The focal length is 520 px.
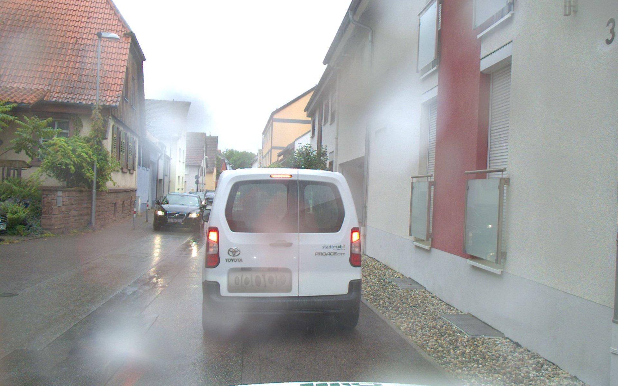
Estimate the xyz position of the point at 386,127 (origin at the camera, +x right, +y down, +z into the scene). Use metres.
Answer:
(1.70, -1.40, 12.26)

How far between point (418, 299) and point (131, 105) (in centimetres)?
1942

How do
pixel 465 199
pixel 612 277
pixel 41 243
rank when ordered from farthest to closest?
pixel 41 243 > pixel 465 199 > pixel 612 277

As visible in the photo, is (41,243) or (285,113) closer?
(41,243)

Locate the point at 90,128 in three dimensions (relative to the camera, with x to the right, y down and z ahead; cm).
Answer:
(-806, -212, 1876)

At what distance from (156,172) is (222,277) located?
125ft

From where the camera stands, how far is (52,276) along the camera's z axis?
351 inches

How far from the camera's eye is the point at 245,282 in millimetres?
5368

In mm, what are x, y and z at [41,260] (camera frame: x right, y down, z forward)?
(-5586, 1377, 10650)

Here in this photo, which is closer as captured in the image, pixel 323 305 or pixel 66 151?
pixel 323 305

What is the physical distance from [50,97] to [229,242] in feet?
52.0

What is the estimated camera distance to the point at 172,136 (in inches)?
1854

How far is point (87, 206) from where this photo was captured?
17.3 meters

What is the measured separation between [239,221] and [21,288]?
14.7 ft

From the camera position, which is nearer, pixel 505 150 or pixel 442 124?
pixel 505 150

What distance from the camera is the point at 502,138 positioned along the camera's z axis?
665 cm

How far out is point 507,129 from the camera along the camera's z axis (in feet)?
21.4

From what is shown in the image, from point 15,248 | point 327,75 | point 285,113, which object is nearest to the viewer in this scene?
point 15,248

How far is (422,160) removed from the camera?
944 cm

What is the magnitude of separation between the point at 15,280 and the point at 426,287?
6.72 m

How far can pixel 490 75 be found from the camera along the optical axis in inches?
271

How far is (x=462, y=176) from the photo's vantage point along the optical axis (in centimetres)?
745

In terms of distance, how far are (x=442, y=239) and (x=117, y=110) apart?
14310mm
